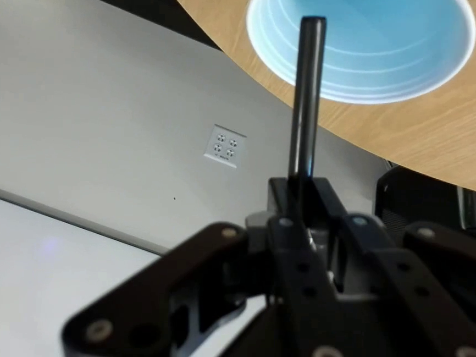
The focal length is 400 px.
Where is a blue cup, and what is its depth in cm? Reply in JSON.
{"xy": [393, 5], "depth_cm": 21.3}
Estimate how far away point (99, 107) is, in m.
1.287
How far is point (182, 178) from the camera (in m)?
1.281
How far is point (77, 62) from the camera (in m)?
1.314
